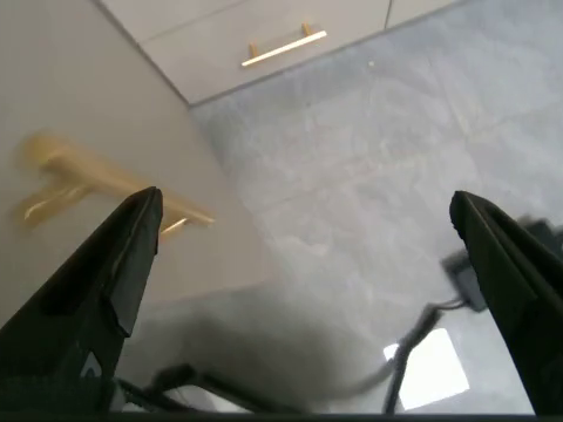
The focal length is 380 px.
Q1. Depth reading at the spot at pixel <516, 34>?
A1. 77.9 cm

Q2. Along the viewing direction, how far away is the spot at pixel <165, 371>?
A2. 77.9 cm

Q3. Give me the range from the camera to the spot at pixel <290, 305>.
A3. 75.9 cm

